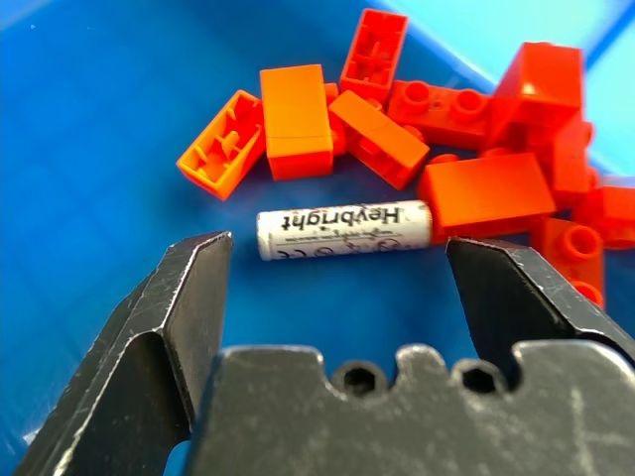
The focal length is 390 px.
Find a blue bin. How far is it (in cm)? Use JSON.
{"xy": [113, 83], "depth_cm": 14.5}
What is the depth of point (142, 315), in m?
0.063
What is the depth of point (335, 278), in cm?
11.9
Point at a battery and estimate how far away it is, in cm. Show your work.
Location: (395, 225)
Opposite edges: (257, 236), (431, 223)
Apparent size = √((431 - 257)² + (236 - 223)²) = 174 px
True size ≈ 5.0 cm
Depth = focal length × true size / apparent size = 390 × 5.0 / 174 = 11.2 cm
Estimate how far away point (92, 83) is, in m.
0.145
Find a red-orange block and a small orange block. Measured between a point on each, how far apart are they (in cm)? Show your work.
Red-orange block: pixel (380, 35), depth ≈ 13.3 cm
Small orange block: pixel (228, 148), depth ≈ 12.4 cm
Gap in the image plane ≈ 6.5 cm
Depth gap = 13.3 - 12.4 = 0.9 cm
Straight-line distance = √(gap in the image plane² + depth gap²) = √(6.5² + 0.9²) = 6.6 cm
